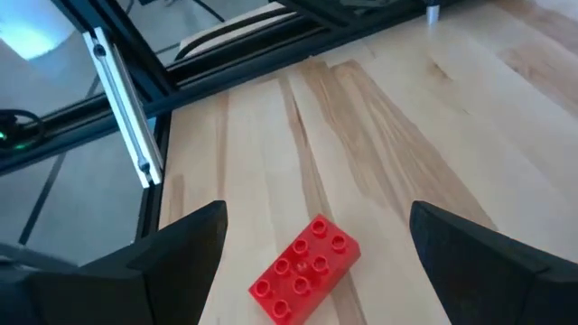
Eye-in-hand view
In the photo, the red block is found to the left of the gripper.
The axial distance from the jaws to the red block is 2.6 cm.
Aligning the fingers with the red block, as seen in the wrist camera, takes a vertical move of 6.0 cm down.
